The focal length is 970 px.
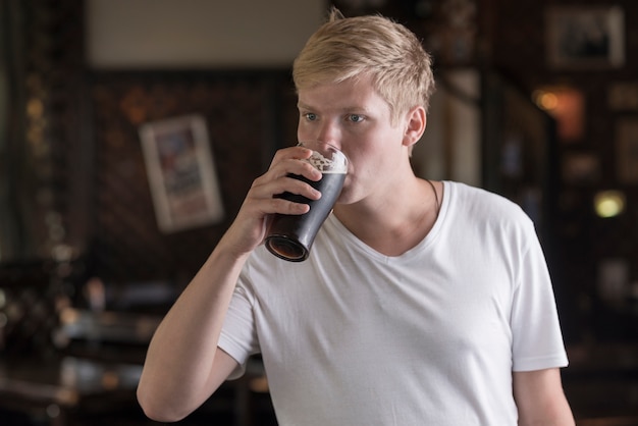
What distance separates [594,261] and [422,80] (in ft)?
20.1

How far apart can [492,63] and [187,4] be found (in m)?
2.30

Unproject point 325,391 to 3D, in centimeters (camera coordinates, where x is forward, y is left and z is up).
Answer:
(146, -1, -27)

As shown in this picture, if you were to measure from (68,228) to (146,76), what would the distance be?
1.23m

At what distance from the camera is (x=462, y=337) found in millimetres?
1458

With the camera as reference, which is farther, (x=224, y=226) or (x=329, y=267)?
(x=224, y=226)

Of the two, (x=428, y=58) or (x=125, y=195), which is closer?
(x=428, y=58)

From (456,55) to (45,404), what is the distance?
15.3 feet

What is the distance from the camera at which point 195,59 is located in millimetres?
7105

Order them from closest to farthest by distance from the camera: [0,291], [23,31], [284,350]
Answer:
[284,350], [0,291], [23,31]

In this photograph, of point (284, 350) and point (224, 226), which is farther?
point (224, 226)

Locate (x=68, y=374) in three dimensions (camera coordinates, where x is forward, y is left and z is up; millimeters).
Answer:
(3996, 1026, -662)

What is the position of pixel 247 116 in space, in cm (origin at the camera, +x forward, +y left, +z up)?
(713, 53, 70)

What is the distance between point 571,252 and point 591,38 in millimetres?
1614

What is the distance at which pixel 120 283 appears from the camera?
6953mm

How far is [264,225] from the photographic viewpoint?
1.40m

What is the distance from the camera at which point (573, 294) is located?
7242 millimetres

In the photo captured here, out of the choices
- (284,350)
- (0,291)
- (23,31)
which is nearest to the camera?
(284,350)

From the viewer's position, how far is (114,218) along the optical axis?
706 centimetres

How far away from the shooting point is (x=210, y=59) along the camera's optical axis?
7102mm

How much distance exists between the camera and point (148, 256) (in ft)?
23.2

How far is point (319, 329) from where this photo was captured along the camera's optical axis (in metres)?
1.49

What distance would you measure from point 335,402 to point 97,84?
5900mm
